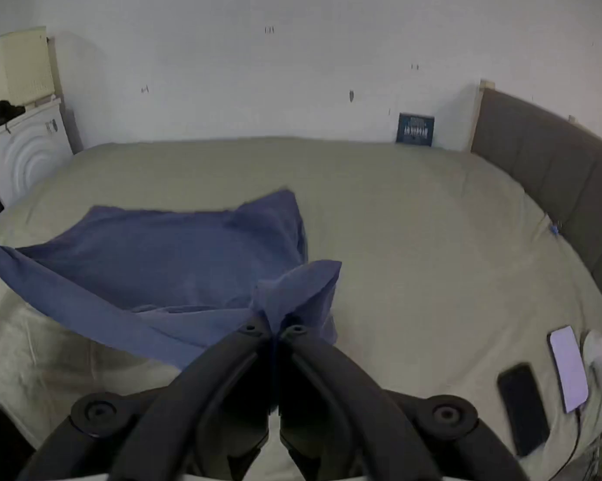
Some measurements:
Q: So which is further, pixel (158,96) or pixel (329,241)? Reply in plain English.
A: Out of pixel (158,96) and pixel (329,241), the one further from the camera is pixel (158,96).
Q: Compared with pixel (380,275), is pixel (212,138) closer to the camera? (yes/no)
A: No
Q: How far away does pixel (479,93) sit from the point where this was shot? (Unit: meters) Reply in plain English.
A: Measured from the camera, pixel (479,93) is 0.775 m away.
Q: Estimate depth: pixel (372,20). (Unit: meters) Reply in plain English.
A: From the lens, pixel (372,20) is about 0.673 m away.
Q: What distance separates pixel (426,300) from the camera? (Unit: meters) Reply in plain English.
A: By my estimate, pixel (426,300) is 0.370 m from the camera.
Q: Can you estimate how far pixel (380,275) is from pixel (329,241)? (Unit: meters) Reply in plain English.
A: Going straight from pixel (329,241) to pixel (380,275) covers 0.120 m.
Q: Give an estimate of the distance between pixel (479,93) and pixel (372,20). (Unit: meters) Reply in plain English.
A: Pixel (479,93) and pixel (372,20) are 0.565 m apart.
Q: Could you tell me how far apart pixel (158,96) and pixel (212,138) really are? (Unit: meters) Reply in plain English.
A: The estimated distance from pixel (212,138) to pixel (158,96) is 0.357 m.
